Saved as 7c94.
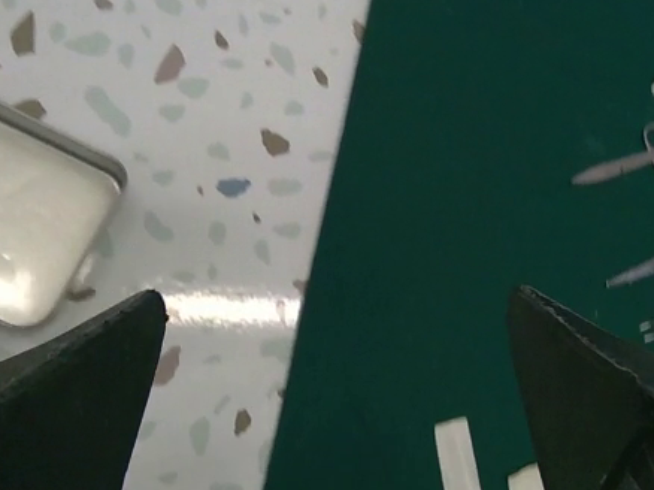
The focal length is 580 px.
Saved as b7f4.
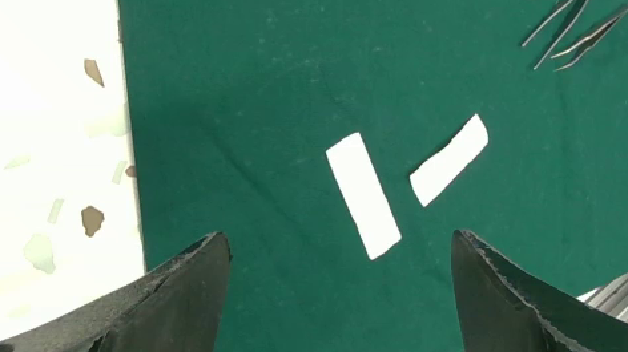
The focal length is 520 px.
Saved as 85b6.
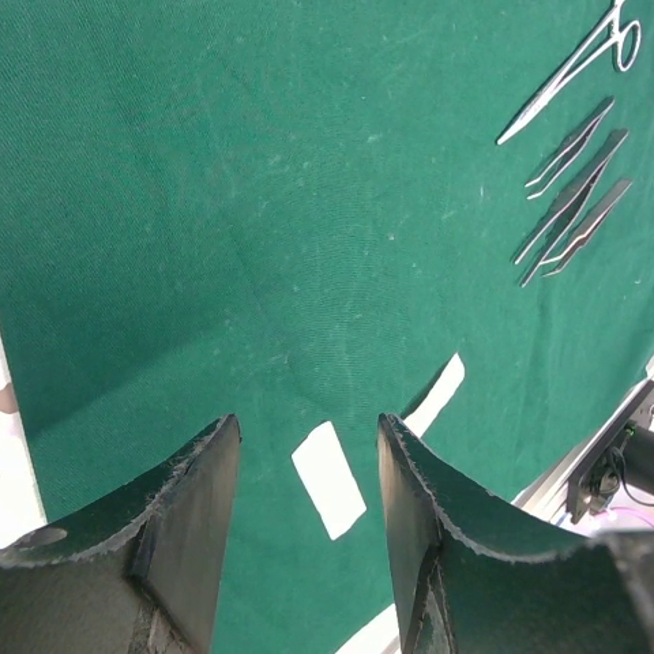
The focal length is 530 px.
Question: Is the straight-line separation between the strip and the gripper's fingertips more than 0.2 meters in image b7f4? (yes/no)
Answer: No.

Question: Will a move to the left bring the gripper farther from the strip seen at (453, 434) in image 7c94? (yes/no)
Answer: Yes.

